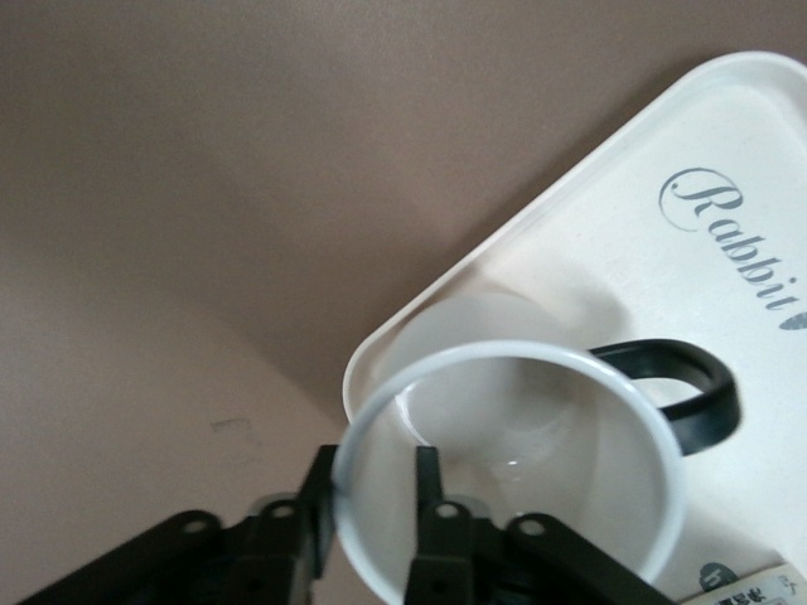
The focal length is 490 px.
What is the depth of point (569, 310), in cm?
20.6
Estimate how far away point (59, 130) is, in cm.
20.9
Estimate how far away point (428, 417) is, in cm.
21.7
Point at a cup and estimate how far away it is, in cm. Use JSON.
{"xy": [542, 425], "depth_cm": 21.2}
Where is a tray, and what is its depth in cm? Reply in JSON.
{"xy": [671, 236], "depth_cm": 19.7}
